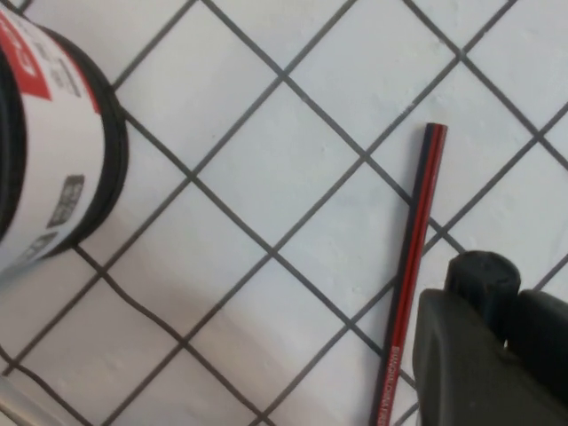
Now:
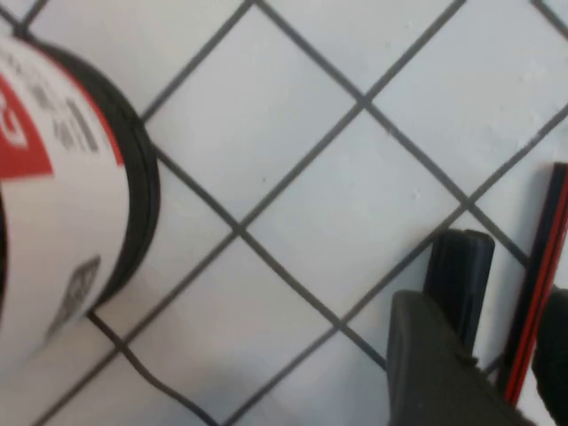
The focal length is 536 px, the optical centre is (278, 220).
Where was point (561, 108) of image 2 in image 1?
[430, 82]
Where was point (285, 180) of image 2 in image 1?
[226, 137]
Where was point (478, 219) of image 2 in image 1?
[374, 168]
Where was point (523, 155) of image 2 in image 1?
[404, 118]
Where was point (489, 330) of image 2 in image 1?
[384, 253]
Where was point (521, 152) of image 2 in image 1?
[401, 116]
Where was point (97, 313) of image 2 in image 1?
[81, 246]
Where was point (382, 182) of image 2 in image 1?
[300, 138]
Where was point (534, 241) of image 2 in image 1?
[414, 185]
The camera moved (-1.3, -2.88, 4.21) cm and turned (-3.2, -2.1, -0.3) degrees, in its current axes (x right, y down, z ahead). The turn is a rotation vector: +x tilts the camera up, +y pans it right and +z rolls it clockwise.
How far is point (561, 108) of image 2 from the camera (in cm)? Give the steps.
Match in image 1: (430, 82)
Lens distortion: small
With the camera's turn undone = (430, 82) rotated by (3.2, 2.1, 0.3) degrees = (455, 49)
Shift in x = 455 − 561 = -106 px
Pixels from centre = 455 − 278 = 177 px
Depth = (focal length × move right − pixels from centre × move ahead) / shift = (536 × (-1.3) − 177 × 4.21) / (-106) = (-696.8 − 745.17) / (-106) = -1441.97 / (-106) = 13.6 cm
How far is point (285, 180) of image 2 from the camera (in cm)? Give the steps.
Match in image 1: (226, 137)
Lens distortion: small
With the camera's turn undone = (226, 137) rotated by (3.2, 2.1, 0.3) degrees = (246, 106)
Shift in y = 106 − 180 = -74 px
Pixels from centre = 106 − 220 = -114 px
Depth = (focal length × move down − pixels from centre × move ahead) / shift = (536 × (-2.88) − (-114) × 4.21) / (-74) = (-1543.68 − (-479.94)) / (-74) = -1063.74 / (-74) = 14.4 cm
